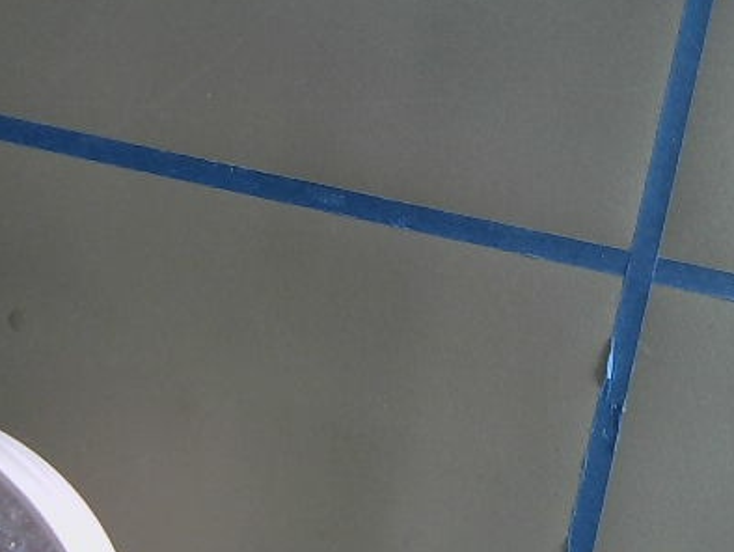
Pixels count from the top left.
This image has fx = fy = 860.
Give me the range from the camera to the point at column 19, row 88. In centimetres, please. 34.6
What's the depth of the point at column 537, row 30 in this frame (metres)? 0.333
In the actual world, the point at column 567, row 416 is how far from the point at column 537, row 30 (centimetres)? 15.0
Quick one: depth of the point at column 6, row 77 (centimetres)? 34.6
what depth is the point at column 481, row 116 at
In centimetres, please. 33.3
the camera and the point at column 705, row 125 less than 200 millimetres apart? No.
